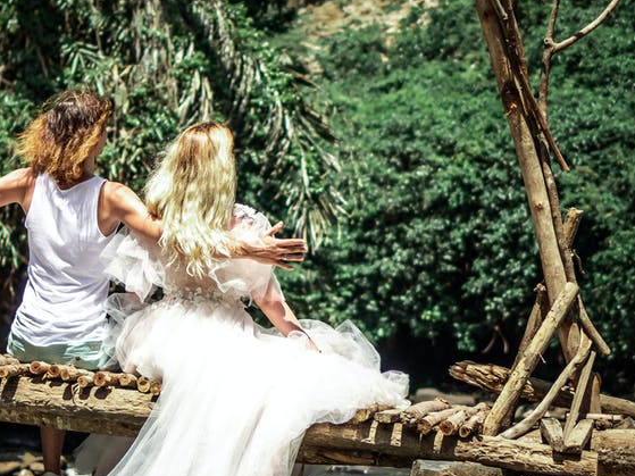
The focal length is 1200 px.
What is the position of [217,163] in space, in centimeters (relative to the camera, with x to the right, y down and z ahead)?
(-46, -34, 546)

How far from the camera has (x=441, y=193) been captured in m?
14.6

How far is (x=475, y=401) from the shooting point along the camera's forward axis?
14443mm

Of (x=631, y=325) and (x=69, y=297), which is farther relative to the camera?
(x=631, y=325)

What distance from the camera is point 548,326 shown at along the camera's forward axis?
5792 millimetres

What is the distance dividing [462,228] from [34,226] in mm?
9425

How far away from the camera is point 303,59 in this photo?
20.1m

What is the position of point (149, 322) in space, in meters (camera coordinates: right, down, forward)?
(-0.79, 0.39, 5.58)

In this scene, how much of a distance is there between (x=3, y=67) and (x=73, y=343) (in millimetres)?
6269

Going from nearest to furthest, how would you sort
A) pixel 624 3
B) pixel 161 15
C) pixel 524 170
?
pixel 524 170, pixel 161 15, pixel 624 3

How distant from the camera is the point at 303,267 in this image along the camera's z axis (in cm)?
1262

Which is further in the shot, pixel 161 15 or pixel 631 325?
pixel 631 325

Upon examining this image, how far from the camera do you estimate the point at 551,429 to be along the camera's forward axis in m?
5.48

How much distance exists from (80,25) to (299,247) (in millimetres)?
7055

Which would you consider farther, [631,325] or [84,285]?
[631,325]

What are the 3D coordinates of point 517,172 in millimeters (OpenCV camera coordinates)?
(2365, -780, 14424)

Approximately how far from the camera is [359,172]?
1465cm

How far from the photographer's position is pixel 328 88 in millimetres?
18555

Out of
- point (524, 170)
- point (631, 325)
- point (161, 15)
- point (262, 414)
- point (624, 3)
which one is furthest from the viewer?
point (624, 3)

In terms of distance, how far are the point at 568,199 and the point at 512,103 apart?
28.0 feet

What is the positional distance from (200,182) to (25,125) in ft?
18.7

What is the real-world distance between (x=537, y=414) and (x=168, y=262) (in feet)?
6.04

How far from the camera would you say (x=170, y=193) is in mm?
5523
